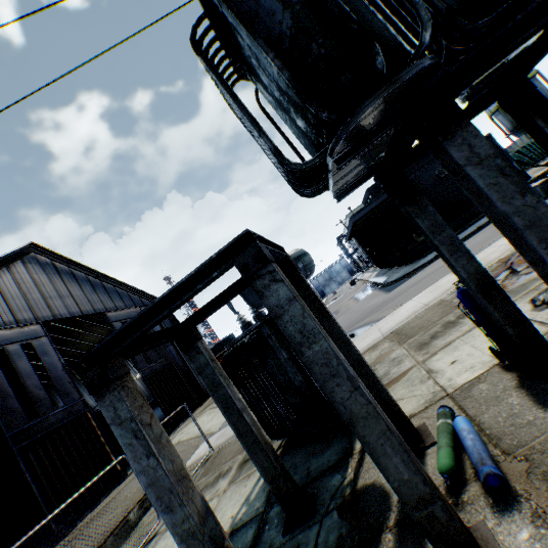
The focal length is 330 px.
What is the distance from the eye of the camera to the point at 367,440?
3070mm

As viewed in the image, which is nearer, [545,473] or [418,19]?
[418,19]

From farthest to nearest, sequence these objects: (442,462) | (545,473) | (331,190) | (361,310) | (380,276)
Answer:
(380,276) → (361,310) → (331,190) → (442,462) → (545,473)

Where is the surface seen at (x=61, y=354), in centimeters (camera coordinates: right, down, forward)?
(-2172, 814, 3360)

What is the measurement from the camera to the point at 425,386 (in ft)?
21.4

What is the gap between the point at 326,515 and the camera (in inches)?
196

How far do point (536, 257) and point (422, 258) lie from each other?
24.1 m

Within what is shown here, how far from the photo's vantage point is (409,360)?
327 inches

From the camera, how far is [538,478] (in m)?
3.34

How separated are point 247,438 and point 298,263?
3.58 meters

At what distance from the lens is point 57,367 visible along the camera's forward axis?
19310 millimetres

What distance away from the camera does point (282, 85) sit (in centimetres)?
377

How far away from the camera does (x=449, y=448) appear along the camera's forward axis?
423cm

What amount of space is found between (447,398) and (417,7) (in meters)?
5.55

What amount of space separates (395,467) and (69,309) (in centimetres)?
2531

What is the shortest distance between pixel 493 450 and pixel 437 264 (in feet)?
57.3

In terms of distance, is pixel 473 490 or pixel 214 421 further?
pixel 214 421

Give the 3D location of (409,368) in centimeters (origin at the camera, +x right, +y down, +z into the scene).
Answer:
(319, 221, 785)

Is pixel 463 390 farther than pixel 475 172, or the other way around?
pixel 463 390

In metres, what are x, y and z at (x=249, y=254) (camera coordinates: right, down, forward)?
(-0.24, -0.21, 3.27)

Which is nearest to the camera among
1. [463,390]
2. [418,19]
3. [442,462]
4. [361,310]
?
[418,19]

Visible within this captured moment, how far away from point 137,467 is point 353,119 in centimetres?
413

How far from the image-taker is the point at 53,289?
22.9 m
